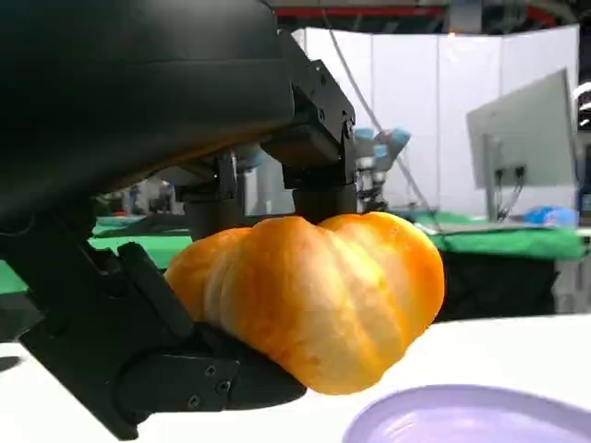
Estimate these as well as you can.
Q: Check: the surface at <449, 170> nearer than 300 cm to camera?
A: yes
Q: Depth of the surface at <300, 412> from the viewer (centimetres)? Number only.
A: 31.8
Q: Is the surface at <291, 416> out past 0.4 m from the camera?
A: no
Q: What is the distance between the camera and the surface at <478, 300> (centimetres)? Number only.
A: 83.0
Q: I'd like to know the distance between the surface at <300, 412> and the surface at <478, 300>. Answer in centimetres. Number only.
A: 65.5
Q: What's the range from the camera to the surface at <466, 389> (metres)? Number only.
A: 0.292
